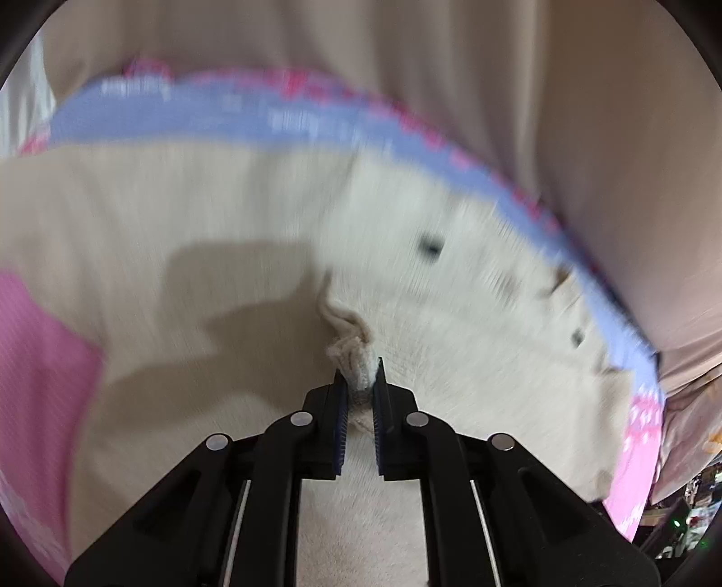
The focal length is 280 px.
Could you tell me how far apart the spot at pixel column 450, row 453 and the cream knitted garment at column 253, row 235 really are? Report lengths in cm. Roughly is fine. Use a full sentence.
The Euclidean distance from the spot at pixel column 450, row 453 to the cream knitted garment at column 253, row 235 measures 17 cm.
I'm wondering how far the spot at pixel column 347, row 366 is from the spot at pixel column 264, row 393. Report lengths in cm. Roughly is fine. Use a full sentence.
distance from the spot at pixel column 264, row 393 to the spot at pixel column 347, row 366 is roughly 6 cm
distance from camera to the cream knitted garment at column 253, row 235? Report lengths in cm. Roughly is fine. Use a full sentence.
The depth at the cream knitted garment at column 253, row 235 is 18 cm.
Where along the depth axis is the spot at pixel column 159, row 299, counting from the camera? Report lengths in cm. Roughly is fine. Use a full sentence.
The image puts the spot at pixel column 159, row 299 at a depth of 14 cm.
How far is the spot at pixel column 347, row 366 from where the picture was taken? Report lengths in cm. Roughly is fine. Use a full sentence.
The depth of the spot at pixel column 347, row 366 is 11 cm.
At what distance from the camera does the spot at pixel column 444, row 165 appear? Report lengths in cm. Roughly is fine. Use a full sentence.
The distance from the camera to the spot at pixel column 444, row 165 comes out to 29 cm.
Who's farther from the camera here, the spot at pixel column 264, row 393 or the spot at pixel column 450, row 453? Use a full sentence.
Of the spot at pixel column 264, row 393 and the spot at pixel column 450, row 453, the one sitting further away is the spot at pixel column 264, row 393.
